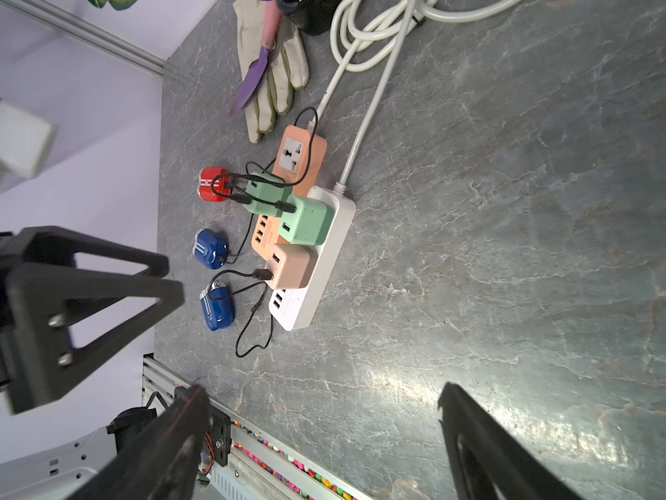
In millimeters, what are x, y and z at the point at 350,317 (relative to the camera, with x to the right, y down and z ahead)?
(19, 69, 314)

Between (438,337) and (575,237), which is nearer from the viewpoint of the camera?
(575,237)

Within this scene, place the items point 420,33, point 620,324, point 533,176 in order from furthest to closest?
1. point 420,33
2. point 533,176
3. point 620,324

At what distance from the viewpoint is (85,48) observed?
0.63 meters

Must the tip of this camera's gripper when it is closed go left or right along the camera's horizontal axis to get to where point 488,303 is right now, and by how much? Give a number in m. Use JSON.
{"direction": "right", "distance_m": 0.127}

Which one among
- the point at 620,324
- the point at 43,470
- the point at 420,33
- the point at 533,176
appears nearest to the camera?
the point at 620,324

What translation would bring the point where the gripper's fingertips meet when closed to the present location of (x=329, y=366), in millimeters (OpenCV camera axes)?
(-1, 78, 234)

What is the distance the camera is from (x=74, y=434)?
61.3 cm

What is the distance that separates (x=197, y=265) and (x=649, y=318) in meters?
0.59

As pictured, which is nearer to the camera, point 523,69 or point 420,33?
point 523,69

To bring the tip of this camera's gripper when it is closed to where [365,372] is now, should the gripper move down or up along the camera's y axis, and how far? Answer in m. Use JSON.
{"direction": "down", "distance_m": 0.072}

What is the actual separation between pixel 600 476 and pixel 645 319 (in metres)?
0.10

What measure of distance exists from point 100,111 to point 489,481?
0.92 m

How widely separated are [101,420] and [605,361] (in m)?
0.91

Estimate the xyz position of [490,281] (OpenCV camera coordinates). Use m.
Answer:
(0.126, 0.023, 0.231)

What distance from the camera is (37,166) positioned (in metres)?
0.12

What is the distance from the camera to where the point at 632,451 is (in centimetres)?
18.2

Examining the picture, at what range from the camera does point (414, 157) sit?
10.74 inches

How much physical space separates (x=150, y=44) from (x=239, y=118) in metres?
0.45

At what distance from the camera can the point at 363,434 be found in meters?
0.30

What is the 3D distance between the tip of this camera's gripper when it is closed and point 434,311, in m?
0.19

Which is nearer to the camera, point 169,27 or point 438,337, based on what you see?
point 438,337

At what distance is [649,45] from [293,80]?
32.2 cm

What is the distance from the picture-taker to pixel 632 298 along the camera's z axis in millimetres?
183

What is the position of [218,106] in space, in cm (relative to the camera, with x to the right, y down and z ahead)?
(-21.8, -25.4, 51.8)

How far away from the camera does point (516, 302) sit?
8.64 inches

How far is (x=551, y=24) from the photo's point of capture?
210 millimetres
